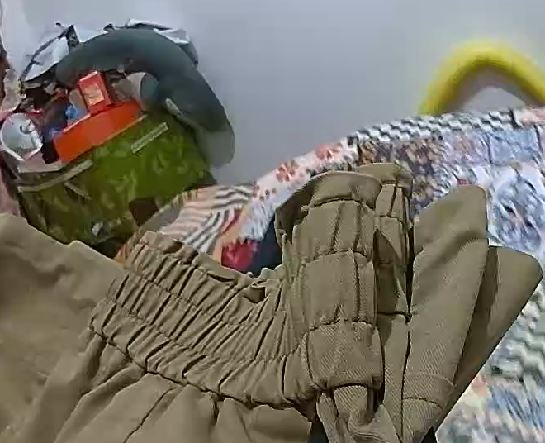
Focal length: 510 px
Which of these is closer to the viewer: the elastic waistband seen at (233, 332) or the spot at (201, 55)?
The elastic waistband seen at (233, 332).
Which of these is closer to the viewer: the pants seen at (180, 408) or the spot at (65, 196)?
The pants seen at (180, 408).
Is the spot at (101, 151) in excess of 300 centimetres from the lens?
No.
